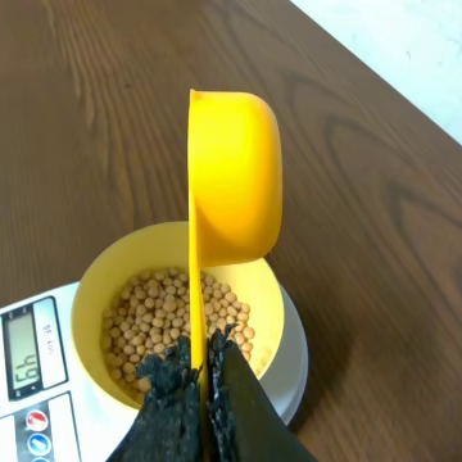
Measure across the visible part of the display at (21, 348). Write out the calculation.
Actual size ≈ 5.0 cm
Edges: (18, 317), (26, 385)
Size in the image = √((26 − 18)² + (385 − 317)²) = 68 px
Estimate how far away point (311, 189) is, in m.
0.398
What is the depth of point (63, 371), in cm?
27.7
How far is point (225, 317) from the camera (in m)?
0.269
